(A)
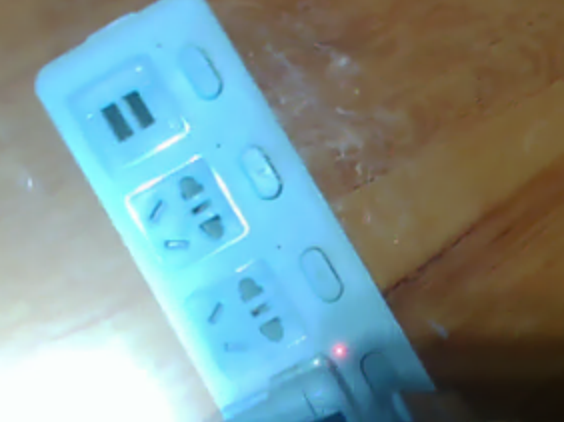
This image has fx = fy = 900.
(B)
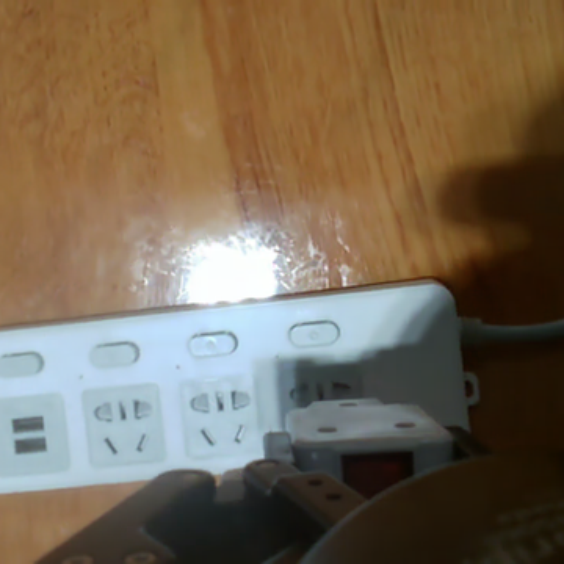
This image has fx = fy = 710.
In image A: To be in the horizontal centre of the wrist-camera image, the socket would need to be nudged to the right.
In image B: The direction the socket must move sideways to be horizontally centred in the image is right.
